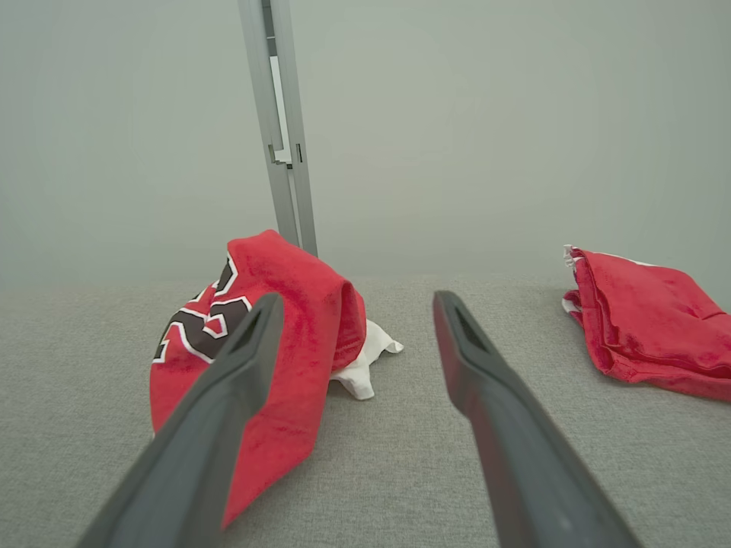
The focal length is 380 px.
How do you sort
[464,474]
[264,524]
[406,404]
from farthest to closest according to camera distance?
[406,404] → [464,474] → [264,524]

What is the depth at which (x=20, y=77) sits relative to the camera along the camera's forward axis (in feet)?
2.201

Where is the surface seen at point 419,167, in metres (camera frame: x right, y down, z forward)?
(0.102, -0.203, 0.727)

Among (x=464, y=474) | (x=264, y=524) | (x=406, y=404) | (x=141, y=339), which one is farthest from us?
(x=141, y=339)

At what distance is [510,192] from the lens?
2.435ft

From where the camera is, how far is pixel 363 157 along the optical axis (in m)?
0.723

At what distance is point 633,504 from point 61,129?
102.3cm

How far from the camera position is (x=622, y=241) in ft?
2.572

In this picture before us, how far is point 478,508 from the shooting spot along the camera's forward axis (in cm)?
23.0

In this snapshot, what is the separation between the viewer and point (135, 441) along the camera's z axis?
0.891 ft

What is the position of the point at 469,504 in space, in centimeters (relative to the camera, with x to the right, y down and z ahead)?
(6.3, 14.1, 23.2)

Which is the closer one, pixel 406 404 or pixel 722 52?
pixel 406 404

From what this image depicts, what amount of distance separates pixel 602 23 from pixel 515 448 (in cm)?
78.5

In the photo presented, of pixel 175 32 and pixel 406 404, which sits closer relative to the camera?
pixel 406 404

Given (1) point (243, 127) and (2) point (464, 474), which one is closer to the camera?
(2) point (464, 474)

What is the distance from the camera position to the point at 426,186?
742 millimetres

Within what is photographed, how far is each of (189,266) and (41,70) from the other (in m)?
0.473

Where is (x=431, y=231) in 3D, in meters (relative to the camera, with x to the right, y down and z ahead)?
(0.135, -0.087, 0.786)

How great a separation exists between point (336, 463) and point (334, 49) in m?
0.646

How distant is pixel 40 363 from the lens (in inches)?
14.00

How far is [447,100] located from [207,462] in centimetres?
71.8

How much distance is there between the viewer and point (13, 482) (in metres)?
0.245

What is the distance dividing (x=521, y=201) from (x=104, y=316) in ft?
2.373
